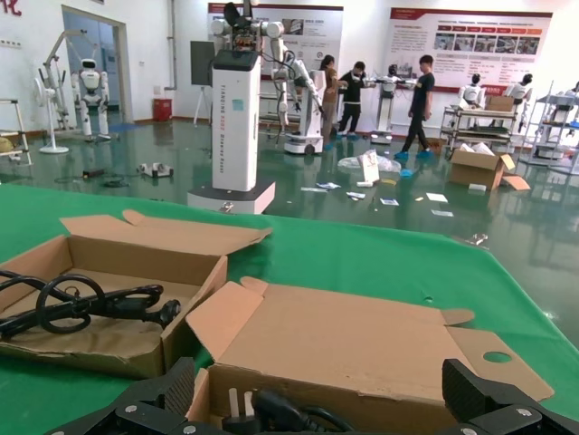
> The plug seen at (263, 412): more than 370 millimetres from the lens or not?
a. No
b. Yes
a
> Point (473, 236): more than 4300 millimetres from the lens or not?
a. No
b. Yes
a
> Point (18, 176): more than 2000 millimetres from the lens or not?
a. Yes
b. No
a
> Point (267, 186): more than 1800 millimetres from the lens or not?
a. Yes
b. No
a
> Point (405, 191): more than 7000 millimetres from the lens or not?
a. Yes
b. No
b
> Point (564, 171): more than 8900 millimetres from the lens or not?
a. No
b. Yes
a
